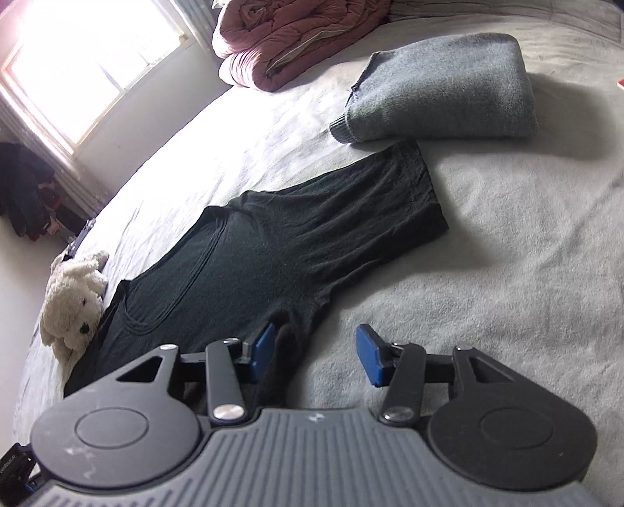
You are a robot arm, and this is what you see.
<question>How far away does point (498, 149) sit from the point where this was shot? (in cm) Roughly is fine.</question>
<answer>19 cm, roughly.</answer>
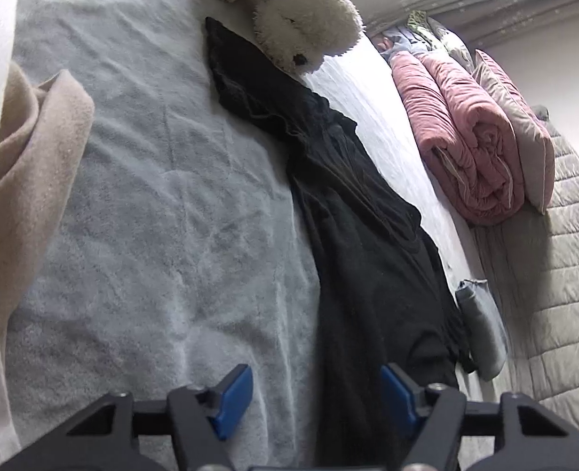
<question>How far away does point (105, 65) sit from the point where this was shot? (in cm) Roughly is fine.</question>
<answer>17 cm, roughly.</answer>
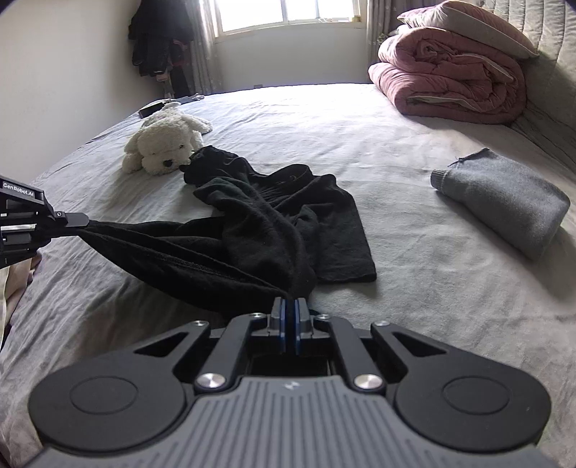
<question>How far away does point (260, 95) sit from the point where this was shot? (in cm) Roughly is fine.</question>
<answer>112 cm, roughly.</answer>
